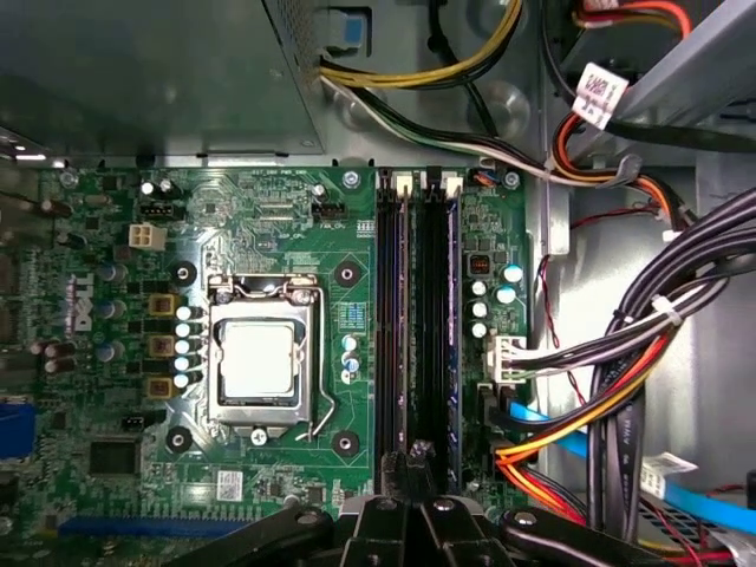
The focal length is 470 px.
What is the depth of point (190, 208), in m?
0.216
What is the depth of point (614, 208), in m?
0.225
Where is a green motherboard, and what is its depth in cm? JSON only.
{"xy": [119, 473], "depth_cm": 20.8}
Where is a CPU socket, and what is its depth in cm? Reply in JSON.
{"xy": [261, 360], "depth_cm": 20.5}
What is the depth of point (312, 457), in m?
0.207
